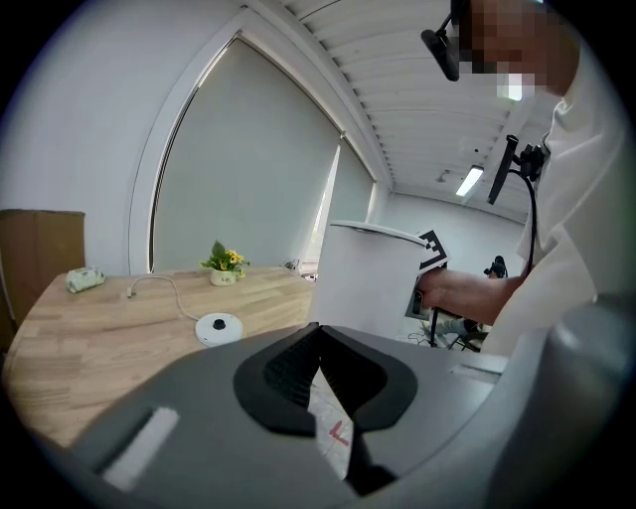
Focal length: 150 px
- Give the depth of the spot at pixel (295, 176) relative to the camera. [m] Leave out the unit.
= 1.45
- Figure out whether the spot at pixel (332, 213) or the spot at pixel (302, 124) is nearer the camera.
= spot at pixel (302, 124)
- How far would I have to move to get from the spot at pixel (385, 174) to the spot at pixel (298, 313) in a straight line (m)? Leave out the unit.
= 3.64
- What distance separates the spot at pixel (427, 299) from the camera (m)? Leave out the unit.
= 0.23
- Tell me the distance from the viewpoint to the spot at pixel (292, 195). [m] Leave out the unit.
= 1.51
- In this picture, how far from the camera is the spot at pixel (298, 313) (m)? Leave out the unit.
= 0.62
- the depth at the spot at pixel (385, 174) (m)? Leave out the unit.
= 3.10
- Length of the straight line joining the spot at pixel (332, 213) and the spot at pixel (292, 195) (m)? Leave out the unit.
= 0.86
